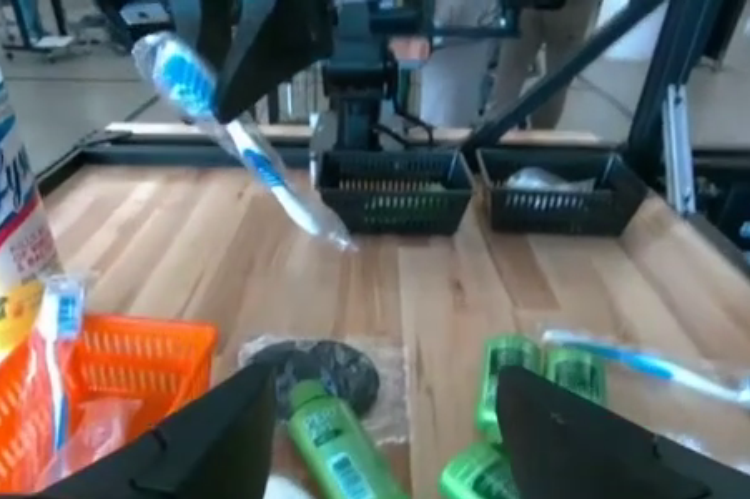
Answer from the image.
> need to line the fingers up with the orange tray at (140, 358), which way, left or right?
left
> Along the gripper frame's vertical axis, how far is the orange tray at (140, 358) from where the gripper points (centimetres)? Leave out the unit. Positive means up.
-9.5
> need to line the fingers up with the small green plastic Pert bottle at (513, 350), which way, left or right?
right
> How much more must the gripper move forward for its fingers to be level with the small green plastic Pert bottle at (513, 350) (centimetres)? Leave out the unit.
23.5
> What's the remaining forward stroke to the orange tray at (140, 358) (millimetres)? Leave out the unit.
215
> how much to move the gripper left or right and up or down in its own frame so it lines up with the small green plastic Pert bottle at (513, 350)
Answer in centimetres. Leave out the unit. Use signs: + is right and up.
(10.5, -9.8)
